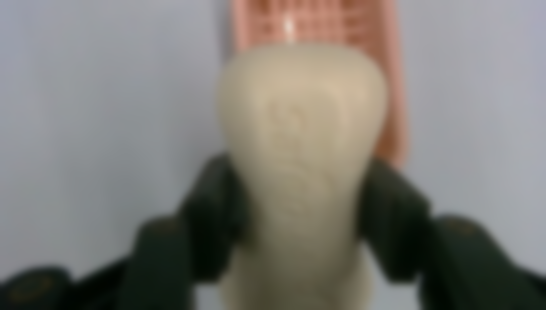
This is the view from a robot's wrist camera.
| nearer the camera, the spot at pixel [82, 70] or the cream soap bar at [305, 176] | The cream soap bar at [305, 176]. |
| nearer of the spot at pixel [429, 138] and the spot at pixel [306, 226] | The spot at pixel [306, 226]. |
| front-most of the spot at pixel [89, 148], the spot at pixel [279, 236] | The spot at pixel [279, 236]. |
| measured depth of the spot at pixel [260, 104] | 3 inches. |
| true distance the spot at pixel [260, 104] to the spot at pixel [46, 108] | 6 inches. |
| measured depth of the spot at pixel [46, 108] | 6 inches. |
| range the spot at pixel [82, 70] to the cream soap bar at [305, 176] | 6 inches. |
